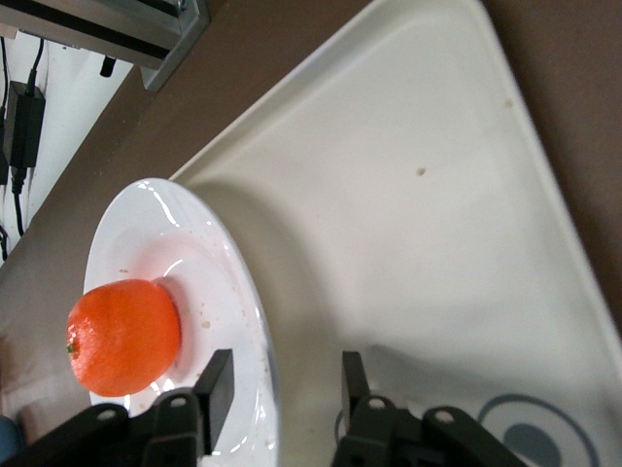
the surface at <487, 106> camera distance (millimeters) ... 132
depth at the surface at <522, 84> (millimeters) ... 128
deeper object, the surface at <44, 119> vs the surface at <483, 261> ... surface at <44, 119>
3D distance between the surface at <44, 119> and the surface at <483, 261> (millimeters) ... 568
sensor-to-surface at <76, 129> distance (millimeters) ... 410
